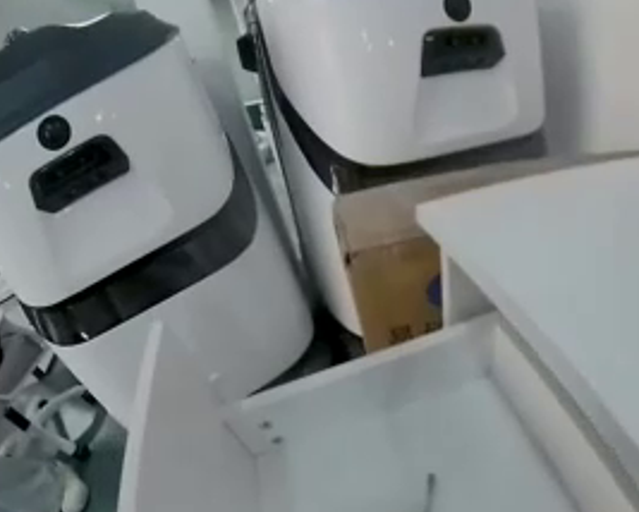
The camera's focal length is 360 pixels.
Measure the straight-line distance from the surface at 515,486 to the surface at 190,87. 76.4 cm.
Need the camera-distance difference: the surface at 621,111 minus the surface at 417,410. 26.7 cm.
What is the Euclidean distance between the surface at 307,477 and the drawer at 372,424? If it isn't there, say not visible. 8.9 cm.
